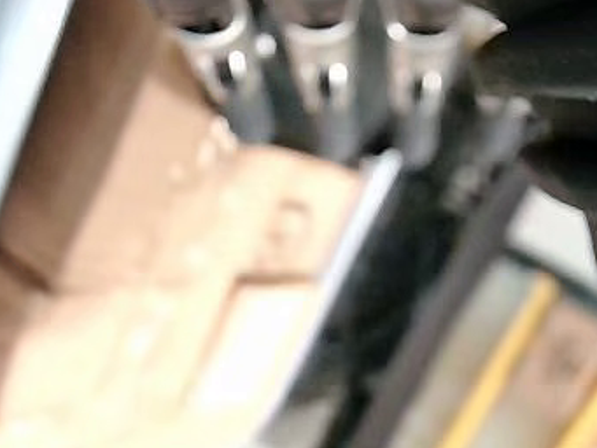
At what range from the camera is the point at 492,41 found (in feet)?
0.222

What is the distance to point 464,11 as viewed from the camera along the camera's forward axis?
0.112 m

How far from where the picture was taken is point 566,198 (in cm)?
6.6

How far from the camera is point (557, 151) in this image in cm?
6.7

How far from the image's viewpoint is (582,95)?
0.058 m

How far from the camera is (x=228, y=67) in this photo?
13.6 cm

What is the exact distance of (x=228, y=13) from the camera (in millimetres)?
118

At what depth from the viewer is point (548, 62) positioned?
0.058m
